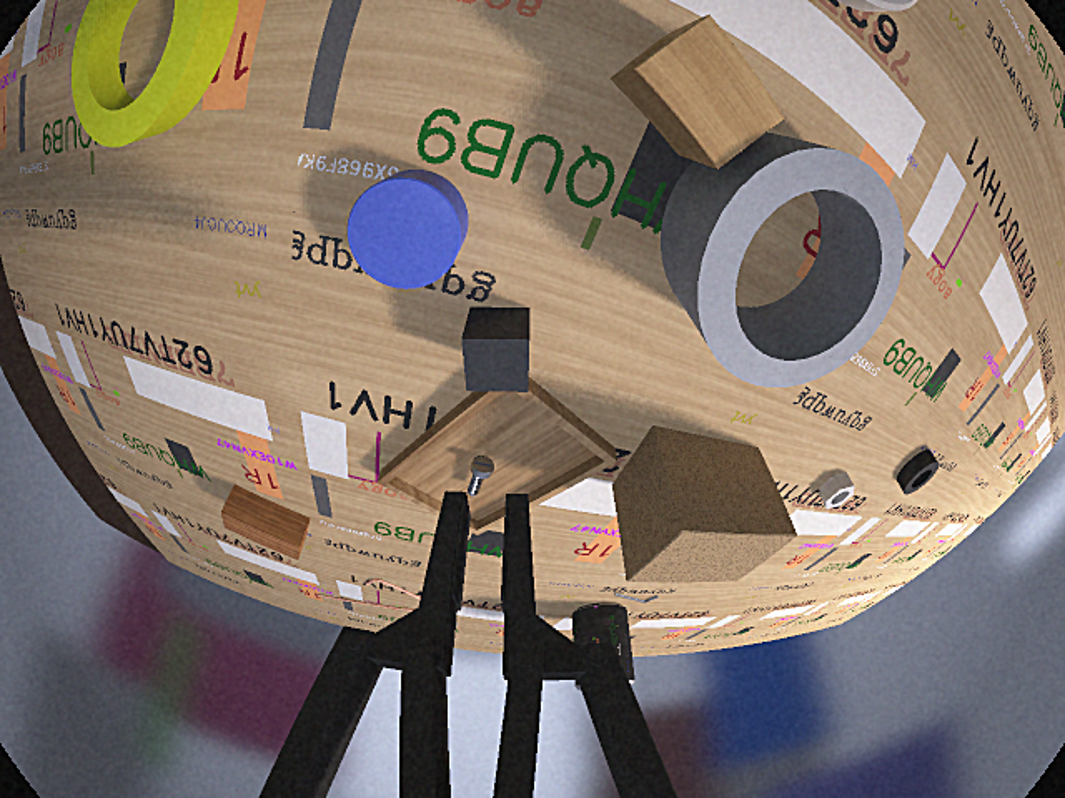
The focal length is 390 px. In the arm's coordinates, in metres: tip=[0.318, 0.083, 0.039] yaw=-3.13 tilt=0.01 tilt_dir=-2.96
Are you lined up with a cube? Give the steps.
Cube: pixel (496, 349)
Spot straight below the gripper: (502, 350)
Error right in the picture ~ -0.002 m
Error up in the picture ~ 0.000 m
Picture right, in the arm's axes = (cos(yaw), sin(yaw)) = (cos(-3.13), sin(-3.13)) = (-1.000, -0.012)
Picture up, in the arm's axes = (-sin(yaw), cos(yaw)) = (0.012, -1.000)
Move = error right * picture right + error up * picture up = -0.002 * (-1.000, -0.012) + 0.000 * (0.012, -1.000) = (0.002, 0.000) m
Target = tip + move = (0.318, 0.083) + (0.002, 0.000) = (0.320, 0.083) m
Length of the move = sqrt(0.002**2 + 0.000**2) = 0.002 m
Lined up (within 0.02 m)? 0.002 < 0.02, so yes
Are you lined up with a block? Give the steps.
Block: pixel (699, 93)
Spot straight below the gripper: (502, 350)
Error right in the picture ~ 0.060 m
Error up in the picture ~ 0.109 m
Picture right, in the arm's axes = (cos(yaw), sin(yaw)) = (cos(-3.13), sin(-3.13)) = (-1.000, -0.012)
Picture up, in the arm's axes = (-sin(yaw), cos(yaw)) = (0.012, -1.000)
Move = error right * picture right + error up * picture up = 0.060 * (-1.000, -0.012) + 0.109 * (0.012, -1.000) = (-0.059, -0.110) m
Target = tip + move = (0.318, 0.083) + (-0.059, -0.110) = (0.259, -0.027) m
Length of the move = sqrt((-0.059)**2 + (-0.110)**2) = 0.125 m
Lined up (within 0.02 m)? 0.125 >= 0.02, so no
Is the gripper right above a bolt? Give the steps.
Bolt: pixel (480, 472)
Spot straight below the gripper: (502, 350)
Error right in the picture ~ -0.016 m
Error up in the picture ~ -0.099 m
Picture right, in the arm's axes = (cos(yaw), sin(yaw)) = (cos(-3.13), sin(-3.13)) = (-1.000, -0.012)
Picture up, in the arm's axes = (-sin(yaw), cos(yaw)) = (0.012, -1.000)
Move = error right * picture right + error up * picture up = -0.016 * (-1.000, -0.012) + (-0.099) * (0.012, -1.000) = (0.015, 0.099) m
Target = tip + move = (0.318, 0.083) + (0.015, 0.099) = (0.333, 0.182) m
Length of the move = sqrt(0.015**2 + 0.099**2) = 0.100 m
Lined up (within 0.02 m)? 0.100 >= 0.02, so no
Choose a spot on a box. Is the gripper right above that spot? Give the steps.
Box: pixel (698, 509)
Spot straight below the gripper: (502, 350)
Error right in the picture ~ 0.105 m
Error up in the picture ~ -0.074 m
Picture right, in the arm's axes = (cos(yaw), sin(yaw)) = (cos(-3.13), sin(-3.13)) = (-1.000, -0.012)
Picture up, in the arm's axes = (-sin(yaw), cos(yaw)) = (0.012, -1.000)
Move = error right * picture right + error up * picture up = 0.105 * (-1.000, -0.012) + (-0.074) * (0.012, -1.000) = (-0.106, 0.073) m
Target = tip + move = (0.318, 0.083) + (-0.106, 0.073) = (0.212, 0.156) m
Length of the move = sqrt((-0.106)**2 + 0.073**2) = 0.129 m
Lined up (within 0.02 m)? 0.129 >= 0.02, so no
